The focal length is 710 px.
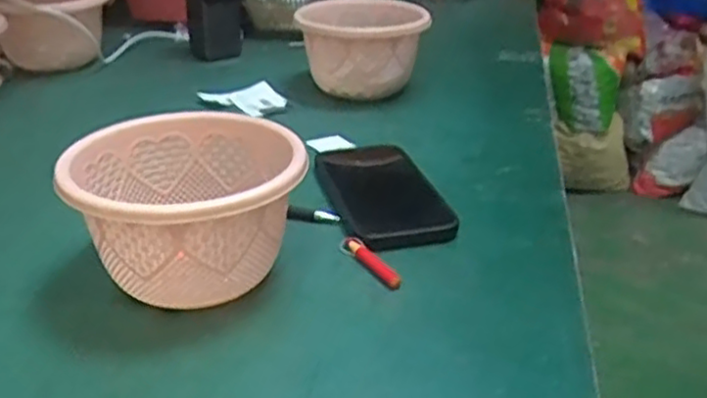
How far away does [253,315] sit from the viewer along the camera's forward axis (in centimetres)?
42.9

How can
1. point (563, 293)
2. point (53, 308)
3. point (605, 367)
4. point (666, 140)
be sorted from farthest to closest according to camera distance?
point (666, 140) → point (605, 367) → point (563, 293) → point (53, 308)

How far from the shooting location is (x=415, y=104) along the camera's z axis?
0.750 metres

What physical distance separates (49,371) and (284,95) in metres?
0.424

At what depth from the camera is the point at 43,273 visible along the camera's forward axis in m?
0.457

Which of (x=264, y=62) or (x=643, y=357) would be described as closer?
(x=264, y=62)

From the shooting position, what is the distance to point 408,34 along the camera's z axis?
70.6 centimetres

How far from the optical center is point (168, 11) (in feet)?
3.089

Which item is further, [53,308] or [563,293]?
[563,293]

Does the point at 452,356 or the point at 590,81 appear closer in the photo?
the point at 452,356

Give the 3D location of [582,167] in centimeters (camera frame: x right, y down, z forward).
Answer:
(69.5, -9.7, 215.0)

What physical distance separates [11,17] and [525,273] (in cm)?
60.3

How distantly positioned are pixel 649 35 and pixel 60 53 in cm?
210.3

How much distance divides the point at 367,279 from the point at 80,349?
7.05 inches

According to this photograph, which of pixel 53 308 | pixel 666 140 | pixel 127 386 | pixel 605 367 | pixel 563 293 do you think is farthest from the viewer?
pixel 666 140

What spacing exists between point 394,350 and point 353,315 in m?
0.041

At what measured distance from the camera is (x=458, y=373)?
1.303 ft

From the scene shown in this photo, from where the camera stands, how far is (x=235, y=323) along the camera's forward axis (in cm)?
42.2

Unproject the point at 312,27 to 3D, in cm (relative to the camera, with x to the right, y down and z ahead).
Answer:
(-4.0, -16.9, 69.9)

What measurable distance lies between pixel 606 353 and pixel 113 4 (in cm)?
123.4

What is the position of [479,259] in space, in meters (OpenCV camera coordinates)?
(0.087, 0.041, 0.487)

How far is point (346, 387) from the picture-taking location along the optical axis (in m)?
0.386

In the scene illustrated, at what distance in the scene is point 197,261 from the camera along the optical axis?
400 millimetres
